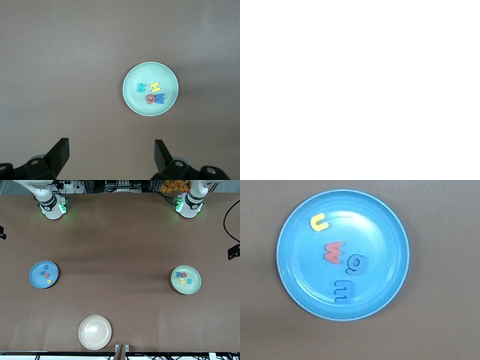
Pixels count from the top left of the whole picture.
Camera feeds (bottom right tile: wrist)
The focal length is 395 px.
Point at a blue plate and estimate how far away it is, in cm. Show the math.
Pixel: (297, 278)
Endpoints: (276, 255), (409, 255)
Apparent span = 409 - 276 = 133 px
Real span ≈ 19.8 cm
Depth = focal length × real span / apparent span = 395 × 19.8 / 133 = 58.8 cm
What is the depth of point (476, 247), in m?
0.600
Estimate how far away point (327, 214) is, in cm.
59.2
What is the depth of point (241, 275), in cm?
61.9
